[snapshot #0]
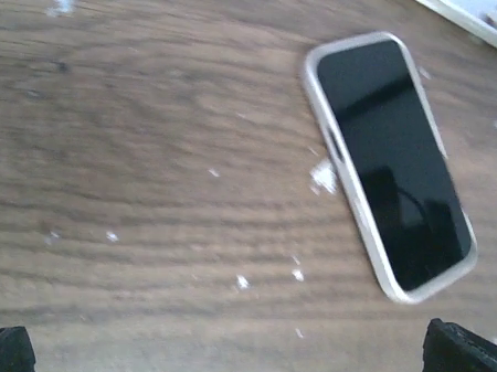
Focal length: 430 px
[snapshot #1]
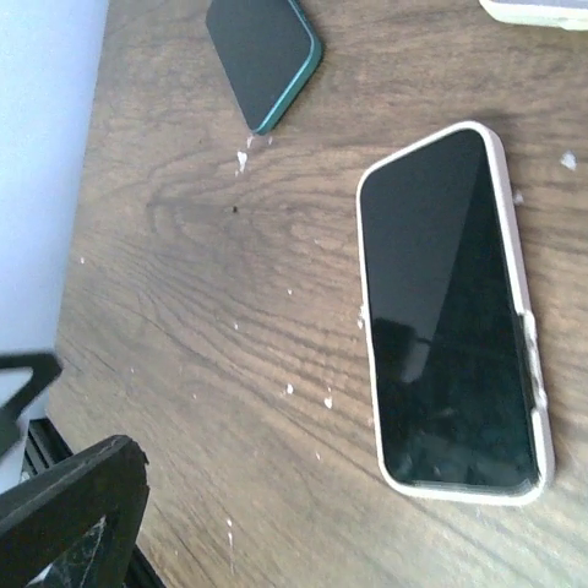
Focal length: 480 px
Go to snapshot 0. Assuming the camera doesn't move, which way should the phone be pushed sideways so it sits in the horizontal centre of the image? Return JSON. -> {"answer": "left"}
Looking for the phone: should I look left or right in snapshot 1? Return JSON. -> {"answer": "right"}
